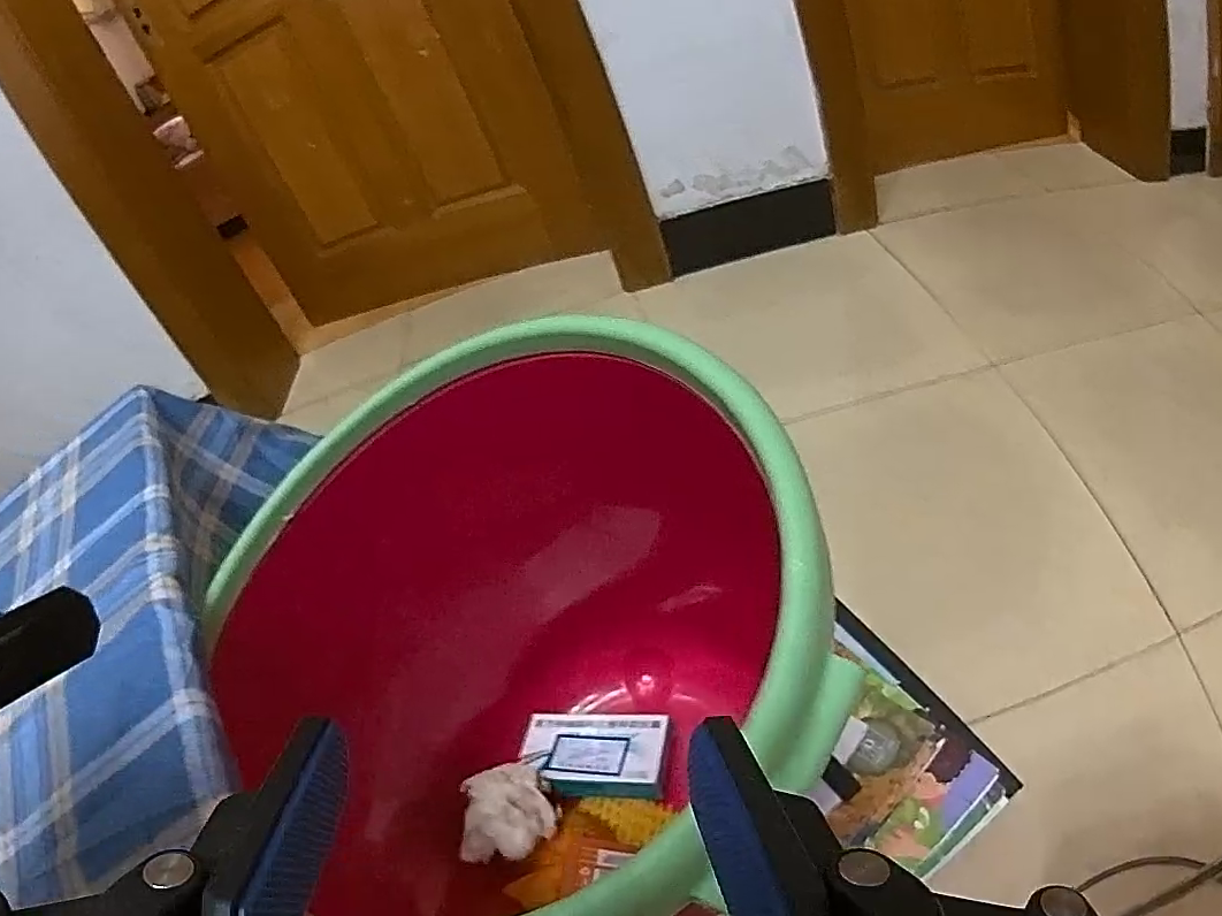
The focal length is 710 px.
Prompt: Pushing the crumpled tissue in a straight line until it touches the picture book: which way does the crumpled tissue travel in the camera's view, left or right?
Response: right

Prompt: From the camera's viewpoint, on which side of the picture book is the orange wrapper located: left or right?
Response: left

